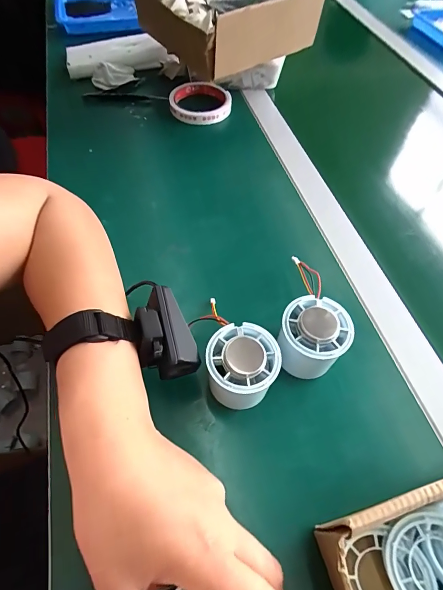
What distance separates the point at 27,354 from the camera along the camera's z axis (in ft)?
3.349

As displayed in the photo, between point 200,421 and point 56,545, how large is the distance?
0.133 meters

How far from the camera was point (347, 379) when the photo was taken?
314 mm

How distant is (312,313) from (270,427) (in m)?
0.099

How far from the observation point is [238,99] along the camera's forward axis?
0.543 m

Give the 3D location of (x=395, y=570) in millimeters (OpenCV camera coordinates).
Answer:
(106, 169, 214)

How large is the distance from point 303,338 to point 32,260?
223 millimetres

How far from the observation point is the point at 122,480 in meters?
0.188

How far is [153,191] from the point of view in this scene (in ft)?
1.453

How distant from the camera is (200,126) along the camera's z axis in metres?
0.517

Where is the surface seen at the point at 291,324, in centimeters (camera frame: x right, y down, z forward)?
(5.6, 2.3, 28.1)

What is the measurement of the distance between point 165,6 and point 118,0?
1.301 feet

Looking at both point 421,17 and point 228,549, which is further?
point 421,17

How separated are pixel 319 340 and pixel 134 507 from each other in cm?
16.5

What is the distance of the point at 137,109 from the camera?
533 millimetres

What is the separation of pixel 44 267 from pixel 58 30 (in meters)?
0.575

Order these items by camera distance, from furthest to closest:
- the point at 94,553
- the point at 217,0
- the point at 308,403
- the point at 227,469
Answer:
the point at 217,0 → the point at 308,403 → the point at 227,469 → the point at 94,553

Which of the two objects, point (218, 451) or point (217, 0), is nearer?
point (218, 451)

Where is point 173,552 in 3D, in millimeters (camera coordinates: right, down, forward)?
(-23, 126, 172)

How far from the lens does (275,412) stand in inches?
11.49

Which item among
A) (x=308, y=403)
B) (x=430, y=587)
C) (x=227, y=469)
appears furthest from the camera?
(x=308, y=403)

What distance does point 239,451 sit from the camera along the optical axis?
0.276 meters

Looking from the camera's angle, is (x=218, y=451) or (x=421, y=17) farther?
(x=421, y=17)
